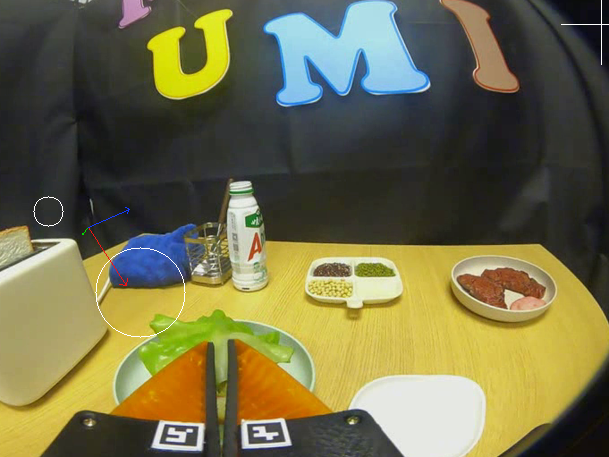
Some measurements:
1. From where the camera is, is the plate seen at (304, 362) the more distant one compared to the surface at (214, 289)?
No
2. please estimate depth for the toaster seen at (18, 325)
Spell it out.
Sixteen centimetres
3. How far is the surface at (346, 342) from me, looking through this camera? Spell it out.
Thirty-four centimetres
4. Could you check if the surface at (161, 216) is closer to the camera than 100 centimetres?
Yes
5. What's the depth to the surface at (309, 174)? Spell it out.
Sixty-seven centimetres
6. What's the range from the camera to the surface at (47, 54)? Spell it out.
Sixty centimetres
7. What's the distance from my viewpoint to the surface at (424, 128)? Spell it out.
Fifty-seven centimetres
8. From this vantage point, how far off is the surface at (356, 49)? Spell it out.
Fifty-four centimetres
